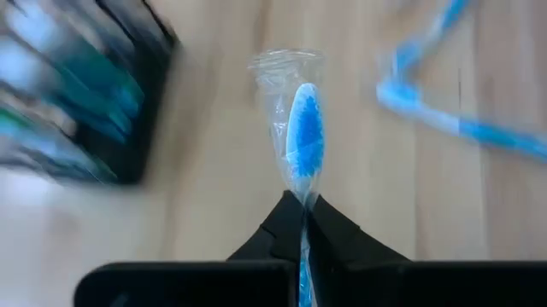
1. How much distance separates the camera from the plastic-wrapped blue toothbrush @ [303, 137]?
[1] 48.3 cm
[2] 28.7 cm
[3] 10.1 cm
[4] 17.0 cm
3
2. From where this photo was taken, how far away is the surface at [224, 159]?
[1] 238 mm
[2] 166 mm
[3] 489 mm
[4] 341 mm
1
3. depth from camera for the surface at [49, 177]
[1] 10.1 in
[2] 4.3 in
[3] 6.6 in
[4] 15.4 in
1
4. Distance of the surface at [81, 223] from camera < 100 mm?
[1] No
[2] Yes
1
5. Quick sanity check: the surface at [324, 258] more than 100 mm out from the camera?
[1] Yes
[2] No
2
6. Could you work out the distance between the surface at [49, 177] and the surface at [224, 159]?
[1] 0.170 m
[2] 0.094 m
1
